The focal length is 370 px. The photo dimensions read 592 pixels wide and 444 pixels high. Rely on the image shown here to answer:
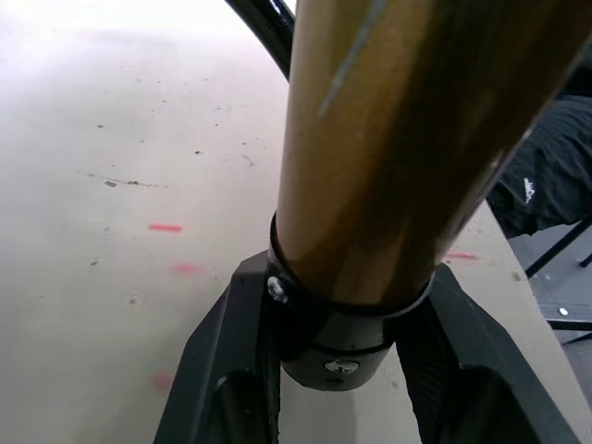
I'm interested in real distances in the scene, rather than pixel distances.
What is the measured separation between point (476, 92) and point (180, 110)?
150 millimetres

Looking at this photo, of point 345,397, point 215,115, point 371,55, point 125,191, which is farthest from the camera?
point 215,115

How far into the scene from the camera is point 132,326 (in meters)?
0.097

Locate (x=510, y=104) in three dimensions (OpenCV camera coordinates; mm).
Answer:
(24, -13, 40)

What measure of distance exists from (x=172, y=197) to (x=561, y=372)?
142 millimetres

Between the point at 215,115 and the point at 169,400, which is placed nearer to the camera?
the point at 169,400

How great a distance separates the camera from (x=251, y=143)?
0.158m

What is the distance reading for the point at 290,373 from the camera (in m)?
0.088

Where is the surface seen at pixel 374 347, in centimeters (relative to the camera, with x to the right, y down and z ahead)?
(1.6, 2.5, 7.3)

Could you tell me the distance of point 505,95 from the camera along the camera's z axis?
4.0cm

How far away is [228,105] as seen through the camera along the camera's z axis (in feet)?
0.574

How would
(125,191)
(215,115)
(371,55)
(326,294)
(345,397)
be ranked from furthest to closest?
1. (215,115)
2. (125,191)
3. (345,397)
4. (326,294)
5. (371,55)

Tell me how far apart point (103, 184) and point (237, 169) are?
49mm

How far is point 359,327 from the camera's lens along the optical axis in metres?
0.066

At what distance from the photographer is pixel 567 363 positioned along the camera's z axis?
0.118m

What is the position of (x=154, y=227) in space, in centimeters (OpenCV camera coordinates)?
(-4.6, 0.2, 12.1)

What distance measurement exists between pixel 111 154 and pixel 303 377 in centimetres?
11.1

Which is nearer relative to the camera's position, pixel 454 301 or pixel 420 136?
pixel 420 136

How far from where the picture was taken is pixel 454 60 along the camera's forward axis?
3.7cm

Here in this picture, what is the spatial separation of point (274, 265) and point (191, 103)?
128 mm

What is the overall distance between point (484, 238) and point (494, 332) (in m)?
0.100

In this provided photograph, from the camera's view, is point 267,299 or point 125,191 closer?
point 267,299

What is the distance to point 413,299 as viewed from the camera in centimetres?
6.6
